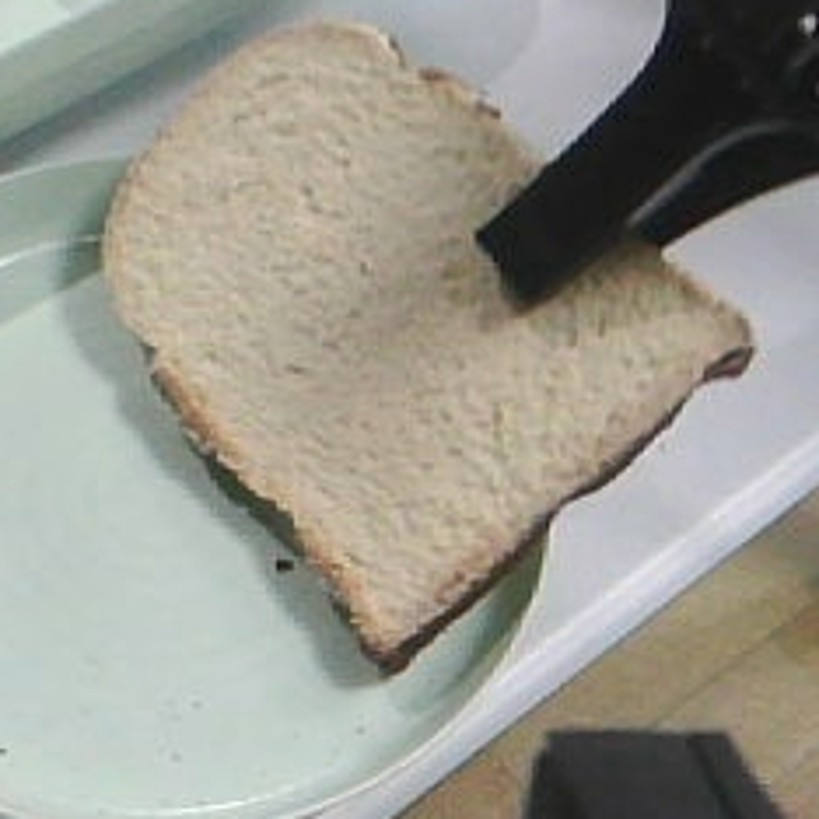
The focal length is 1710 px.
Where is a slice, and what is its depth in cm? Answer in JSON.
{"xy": [344, 355], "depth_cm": 39.8}
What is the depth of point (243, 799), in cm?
37.0
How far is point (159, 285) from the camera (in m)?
0.416
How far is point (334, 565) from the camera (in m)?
0.383
